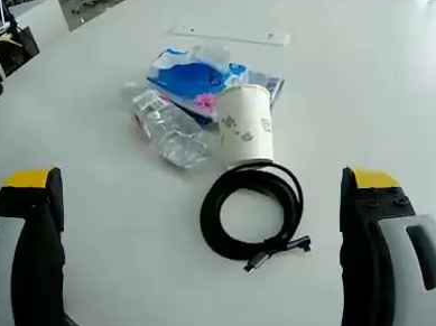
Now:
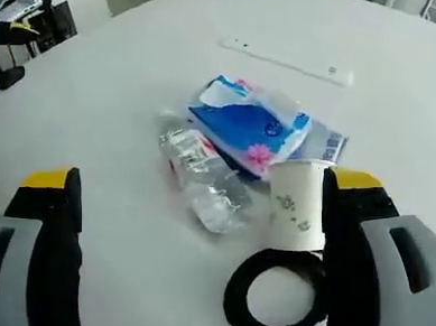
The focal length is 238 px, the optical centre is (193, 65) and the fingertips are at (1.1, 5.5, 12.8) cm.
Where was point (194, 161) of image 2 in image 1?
[153, 110]
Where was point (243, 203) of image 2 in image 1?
[201, 141]
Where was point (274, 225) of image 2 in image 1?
[224, 145]
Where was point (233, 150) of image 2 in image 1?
[185, 100]
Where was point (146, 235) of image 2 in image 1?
[124, 182]
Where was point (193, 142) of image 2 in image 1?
[151, 97]
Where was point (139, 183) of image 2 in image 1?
[113, 144]
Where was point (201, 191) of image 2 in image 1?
[162, 134]
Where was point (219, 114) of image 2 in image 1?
[168, 74]
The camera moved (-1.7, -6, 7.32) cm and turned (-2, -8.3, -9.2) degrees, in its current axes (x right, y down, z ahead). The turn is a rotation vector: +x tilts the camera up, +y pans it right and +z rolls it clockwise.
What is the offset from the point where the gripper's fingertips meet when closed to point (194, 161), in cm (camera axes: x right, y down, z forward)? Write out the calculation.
Match in image 1: (153, 110)
Lens distortion: too large to triangulate
Depth ≈ 23.4 cm
Right of the camera ≈ 0.1 cm
Down from the camera ≈ 10.1 cm
Offset = (right, down, depth) - fingertips = (0.1, 10.1, 23.4) - (1.1, 5.5, 12.8) = (-1.0, 4.6, 10.6) cm
If I closed now, would that point be between the fingertips? no
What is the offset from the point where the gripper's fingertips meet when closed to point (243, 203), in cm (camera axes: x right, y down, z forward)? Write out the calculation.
Match in image 1: (201, 141)
Lens distortion: too large to triangulate
Depth ≈ 22.7 cm
Right of the camera ≈ 5.5 cm
Down from the camera ≈ 15.3 cm
Offset = (right, down, depth) - fingertips = (5.5, 15.3, 22.7) - (1.1, 5.5, 12.8) = (4.4, 9.8, 9.9) cm
If I closed now, would that point be between the fingertips? no
